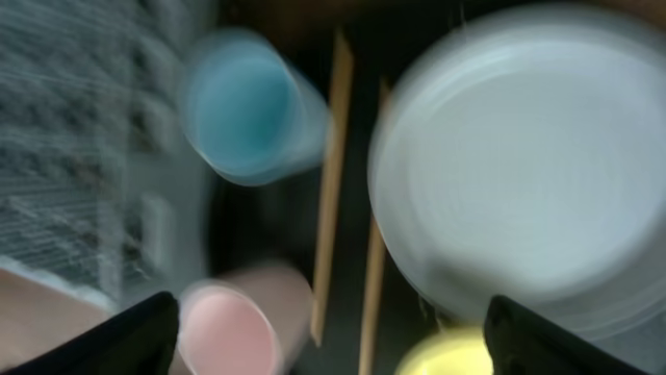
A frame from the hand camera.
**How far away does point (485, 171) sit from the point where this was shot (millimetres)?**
228 mm

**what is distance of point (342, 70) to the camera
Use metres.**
0.256 m

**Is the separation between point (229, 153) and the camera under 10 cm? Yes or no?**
no

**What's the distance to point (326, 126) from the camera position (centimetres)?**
25.2 cm

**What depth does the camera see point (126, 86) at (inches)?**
8.8 in

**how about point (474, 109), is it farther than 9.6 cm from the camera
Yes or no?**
yes

